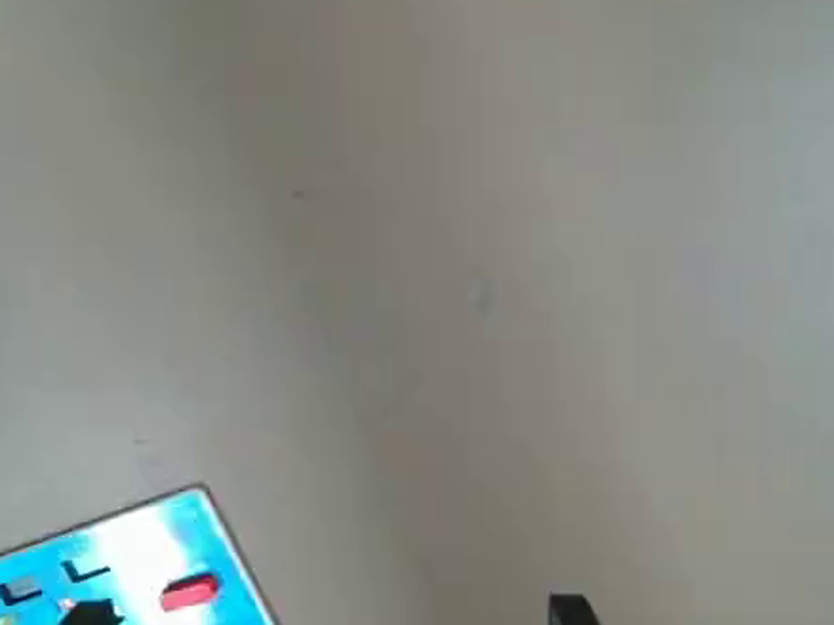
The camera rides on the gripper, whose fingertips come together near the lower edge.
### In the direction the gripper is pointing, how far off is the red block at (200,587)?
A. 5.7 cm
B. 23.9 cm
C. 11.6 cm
B

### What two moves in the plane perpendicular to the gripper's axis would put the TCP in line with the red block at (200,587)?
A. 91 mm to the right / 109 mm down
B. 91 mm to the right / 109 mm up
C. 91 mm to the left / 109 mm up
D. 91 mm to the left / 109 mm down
D

